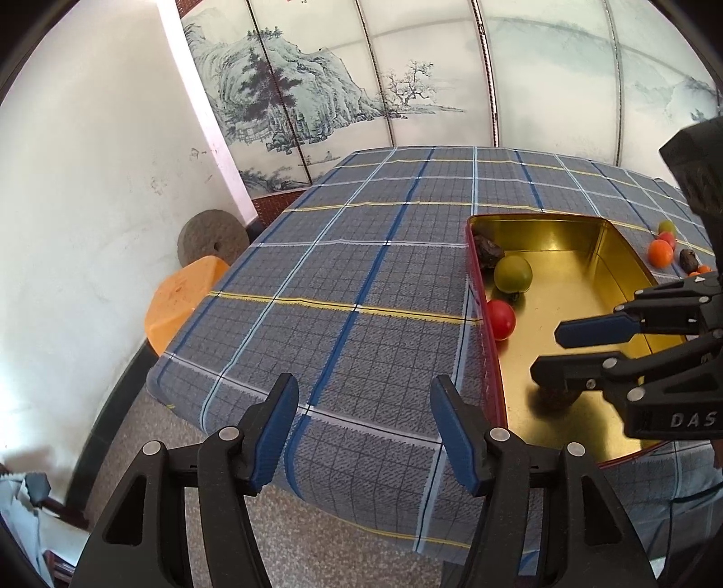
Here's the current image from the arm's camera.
(1) Depth to the bench at (361, 280), please.
Solution: I'd say 297 mm.
(2) farther from camera: the spot at pixel (474, 234) or the spot at pixel (278, 87)?
Solution: The spot at pixel (278, 87) is the more distant one.
(3) Tell me how much more distant the spot at pixel (230, 273) is than the spot at pixel (600, 298).
Solution: 178 mm behind.
